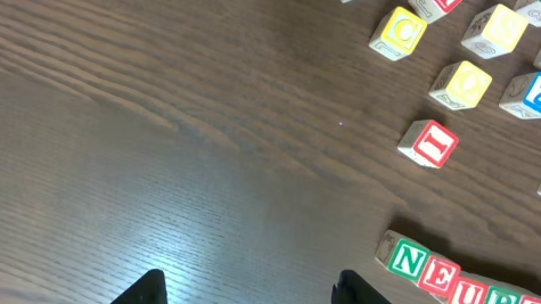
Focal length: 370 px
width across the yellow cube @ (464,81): 3.8 cm.
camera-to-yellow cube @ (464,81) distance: 30.3 cm.
